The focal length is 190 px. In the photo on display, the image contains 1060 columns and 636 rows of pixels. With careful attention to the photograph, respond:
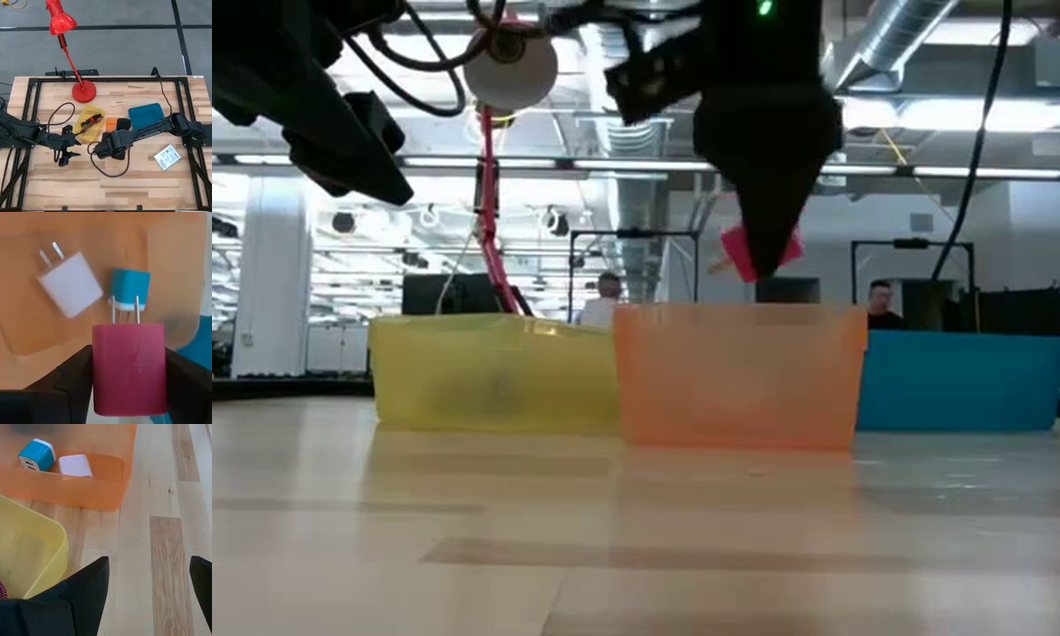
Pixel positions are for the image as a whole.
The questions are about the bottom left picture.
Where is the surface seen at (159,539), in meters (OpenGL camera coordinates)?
(0.073, -0.013, -0.252)

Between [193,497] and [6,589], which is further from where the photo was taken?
[193,497]

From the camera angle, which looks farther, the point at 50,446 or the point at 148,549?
the point at 50,446

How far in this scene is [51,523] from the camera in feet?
0.640

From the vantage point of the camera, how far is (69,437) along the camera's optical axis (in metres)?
0.327

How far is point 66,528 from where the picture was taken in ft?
0.858

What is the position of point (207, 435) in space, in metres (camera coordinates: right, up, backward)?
(0.204, 0.190, -0.358)

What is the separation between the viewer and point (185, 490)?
293 mm

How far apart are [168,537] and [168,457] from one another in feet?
0.523

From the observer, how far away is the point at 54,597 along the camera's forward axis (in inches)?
2.52

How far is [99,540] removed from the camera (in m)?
0.252

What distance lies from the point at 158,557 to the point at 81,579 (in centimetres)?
18.2

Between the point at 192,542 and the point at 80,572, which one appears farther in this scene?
the point at 192,542

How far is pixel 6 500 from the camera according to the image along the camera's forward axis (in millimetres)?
210

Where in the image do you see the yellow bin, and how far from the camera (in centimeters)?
(33,542), 25.0 centimeters

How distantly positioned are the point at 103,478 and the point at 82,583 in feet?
0.821

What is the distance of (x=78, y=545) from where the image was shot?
0.817ft

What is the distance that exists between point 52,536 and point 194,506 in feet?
0.677
